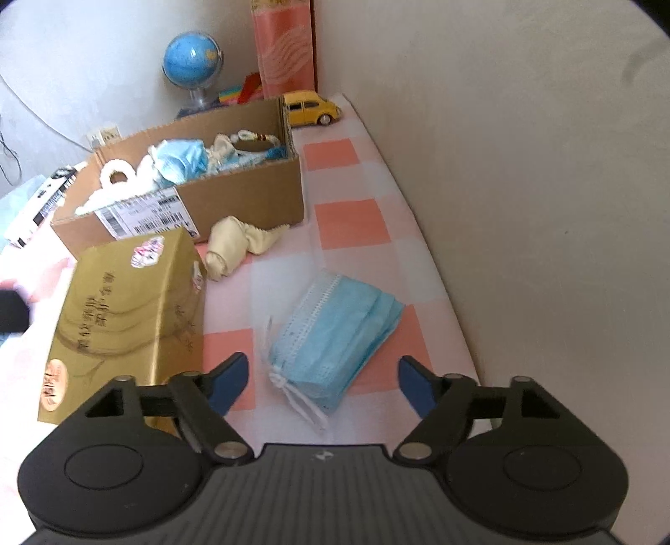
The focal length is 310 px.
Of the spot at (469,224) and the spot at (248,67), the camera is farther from the spot at (248,67).
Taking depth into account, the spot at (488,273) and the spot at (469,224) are 3.5 centimetres apart.
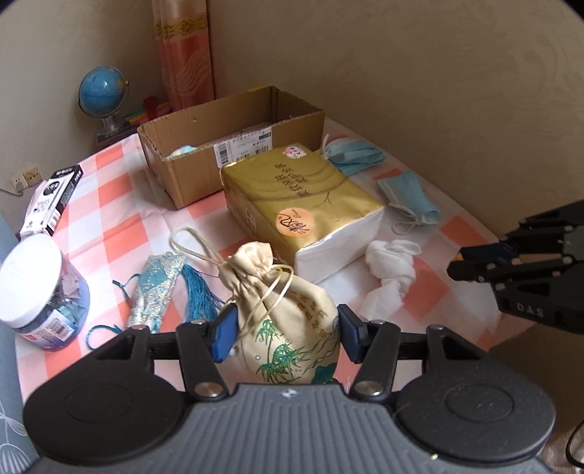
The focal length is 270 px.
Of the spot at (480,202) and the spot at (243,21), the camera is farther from the spot at (243,21).
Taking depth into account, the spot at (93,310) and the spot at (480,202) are 48.7 centimetres apart.
